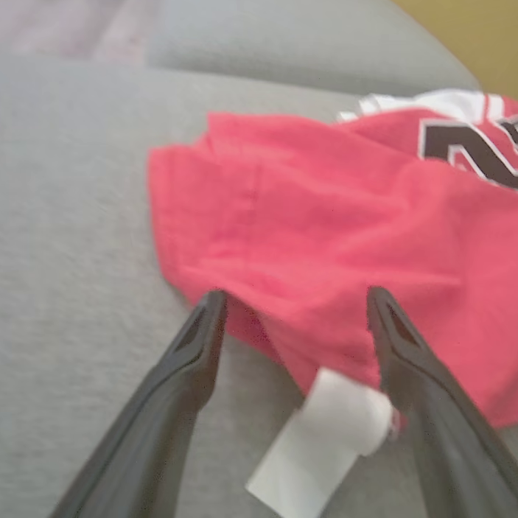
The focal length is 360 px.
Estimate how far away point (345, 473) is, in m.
0.127
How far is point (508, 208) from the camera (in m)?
0.184
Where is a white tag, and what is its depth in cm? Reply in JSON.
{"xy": [303, 476], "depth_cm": 12.7}
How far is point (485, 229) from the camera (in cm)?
17.7
